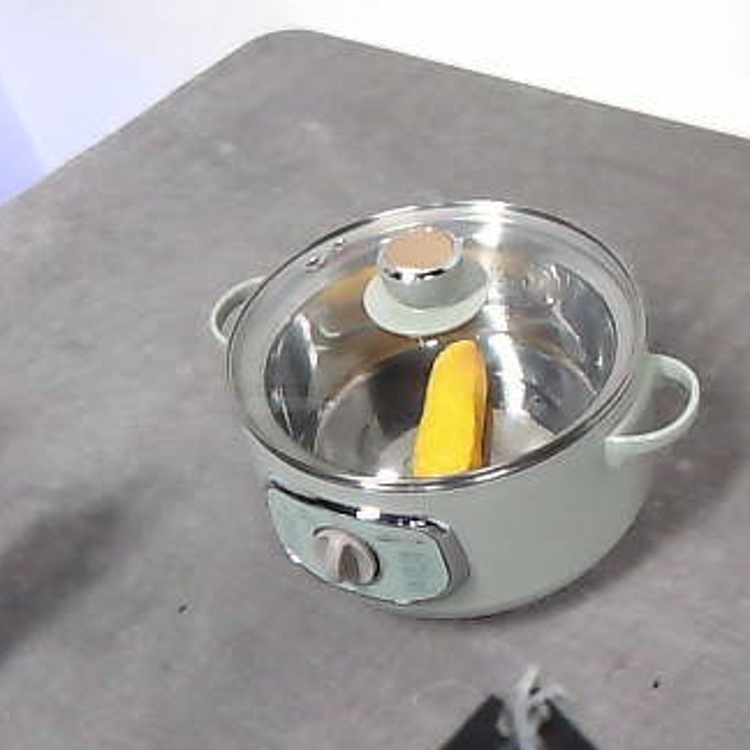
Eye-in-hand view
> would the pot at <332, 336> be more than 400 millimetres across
no
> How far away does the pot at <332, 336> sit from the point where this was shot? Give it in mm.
~648 millimetres
